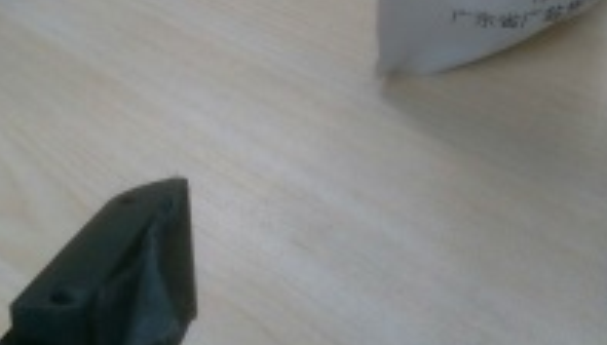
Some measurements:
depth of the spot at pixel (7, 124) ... 20.5 cm
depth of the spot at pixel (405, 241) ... 15.2 cm
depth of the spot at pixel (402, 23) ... 16.9 cm
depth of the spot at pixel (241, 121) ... 18.5 cm
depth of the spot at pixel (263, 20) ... 20.8 cm
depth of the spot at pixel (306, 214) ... 16.2 cm
